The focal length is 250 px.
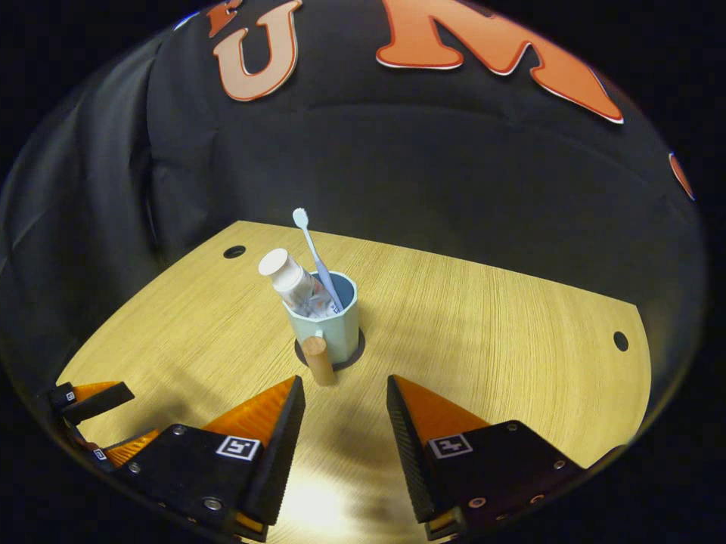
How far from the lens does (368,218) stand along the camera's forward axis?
0.463 metres

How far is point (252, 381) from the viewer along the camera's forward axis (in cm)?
25.6

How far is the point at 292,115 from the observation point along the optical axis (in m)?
0.344

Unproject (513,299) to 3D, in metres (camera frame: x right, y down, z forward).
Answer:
(0.284, 0.055, 0.389)

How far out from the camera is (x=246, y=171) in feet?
1.580

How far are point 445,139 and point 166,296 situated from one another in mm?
598

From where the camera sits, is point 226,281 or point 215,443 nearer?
point 215,443

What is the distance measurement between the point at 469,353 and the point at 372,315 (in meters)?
0.159

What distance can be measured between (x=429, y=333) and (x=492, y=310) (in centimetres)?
13.3

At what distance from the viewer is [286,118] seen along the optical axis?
35.1 cm

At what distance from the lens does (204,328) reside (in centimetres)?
31.9

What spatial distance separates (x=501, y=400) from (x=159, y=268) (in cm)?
85.5

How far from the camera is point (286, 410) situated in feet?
0.318

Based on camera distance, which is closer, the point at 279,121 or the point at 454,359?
the point at 454,359

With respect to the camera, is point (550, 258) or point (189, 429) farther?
point (550, 258)

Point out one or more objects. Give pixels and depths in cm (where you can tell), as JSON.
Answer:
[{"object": "cup", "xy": [330, 323], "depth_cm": 21.7}, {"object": "coaster", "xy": [355, 353], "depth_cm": 29.3}, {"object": "toothbrush", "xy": [311, 245]}, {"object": "handle", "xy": [318, 361], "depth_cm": 20.3}]

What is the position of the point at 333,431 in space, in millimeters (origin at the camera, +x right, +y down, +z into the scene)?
(-28, 199, 211)

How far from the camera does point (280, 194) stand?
0.498 m
